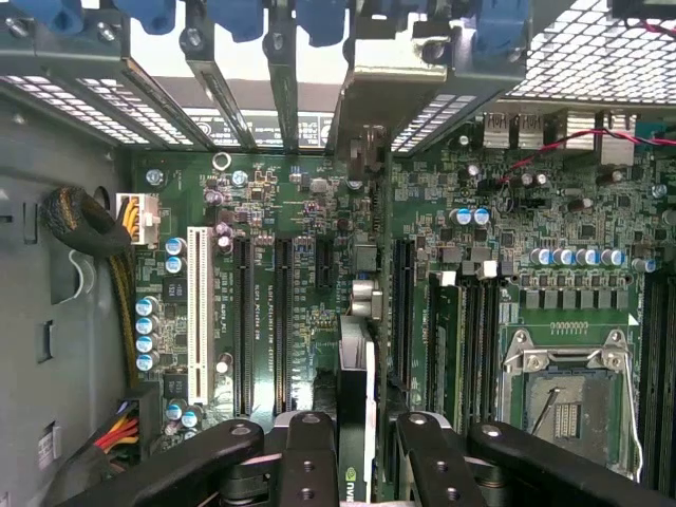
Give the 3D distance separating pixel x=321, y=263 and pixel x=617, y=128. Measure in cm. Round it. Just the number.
16
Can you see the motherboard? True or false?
True
